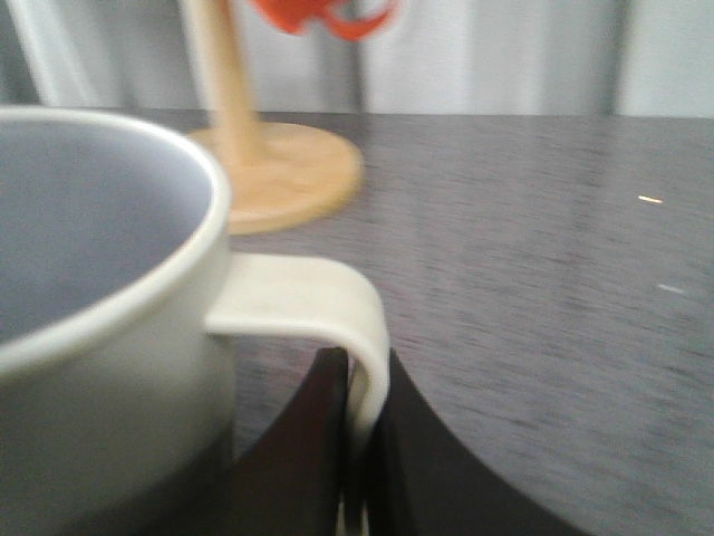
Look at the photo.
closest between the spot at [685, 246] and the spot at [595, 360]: The spot at [595, 360].
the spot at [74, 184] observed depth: 11.6 cm.
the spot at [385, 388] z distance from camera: 8.5 cm.
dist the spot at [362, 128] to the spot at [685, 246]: 21.7 cm.
